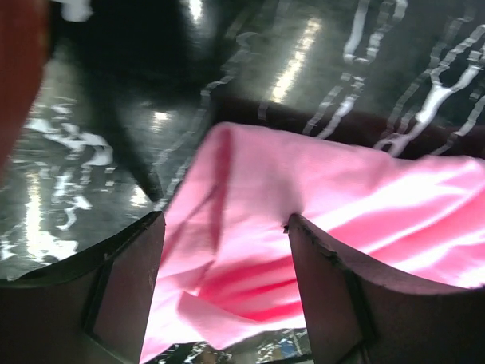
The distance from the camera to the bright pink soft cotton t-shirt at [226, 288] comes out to nineteen centimetres.
